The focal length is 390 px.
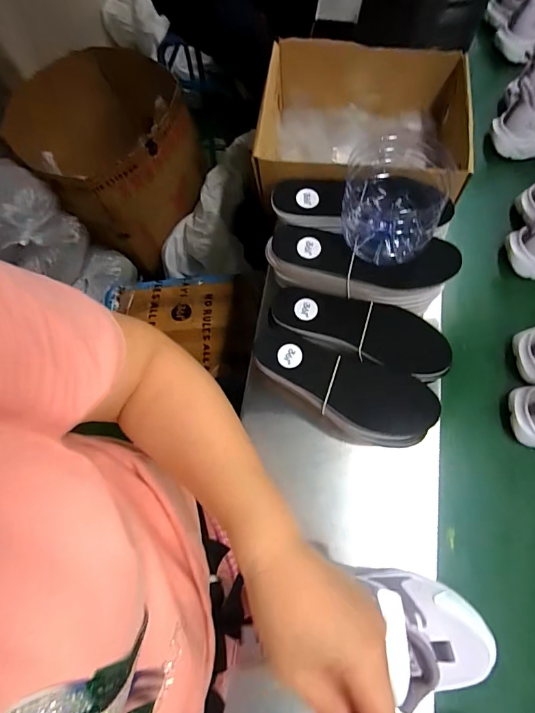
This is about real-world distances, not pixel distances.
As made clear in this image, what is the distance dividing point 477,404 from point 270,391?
268 millimetres

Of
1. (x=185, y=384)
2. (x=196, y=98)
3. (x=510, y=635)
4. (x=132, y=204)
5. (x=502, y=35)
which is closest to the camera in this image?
(x=185, y=384)

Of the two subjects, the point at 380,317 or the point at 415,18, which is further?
the point at 415,18

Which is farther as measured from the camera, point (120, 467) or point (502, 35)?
point (502, 35)

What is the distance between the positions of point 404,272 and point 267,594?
1.108 ft

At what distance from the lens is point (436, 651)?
0.284 metres

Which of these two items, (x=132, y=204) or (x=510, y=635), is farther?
(x=132, y=204)

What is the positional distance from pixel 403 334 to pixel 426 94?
0.403m

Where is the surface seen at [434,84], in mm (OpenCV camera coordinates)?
(247, -400, 552)

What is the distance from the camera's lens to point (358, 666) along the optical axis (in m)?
0.188

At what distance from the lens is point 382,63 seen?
54.4 cm

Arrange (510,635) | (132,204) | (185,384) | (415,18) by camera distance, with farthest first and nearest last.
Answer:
(132,204) > (415,18) > (510,635) > (185,384)

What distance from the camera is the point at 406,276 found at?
41.4 centimetres

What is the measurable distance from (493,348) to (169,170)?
3.155ft

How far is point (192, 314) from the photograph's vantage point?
2.259 ft

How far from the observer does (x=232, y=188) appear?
1289mm

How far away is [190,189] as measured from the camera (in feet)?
4.183

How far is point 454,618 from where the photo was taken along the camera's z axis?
343mm

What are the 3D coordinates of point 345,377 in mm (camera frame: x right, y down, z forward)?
(89, 23, 423)

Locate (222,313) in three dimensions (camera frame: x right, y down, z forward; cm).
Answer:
(-7.5, -7.4, 68.4)

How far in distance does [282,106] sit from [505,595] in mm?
706

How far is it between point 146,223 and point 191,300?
0.607 m

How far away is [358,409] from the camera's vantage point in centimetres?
40.9
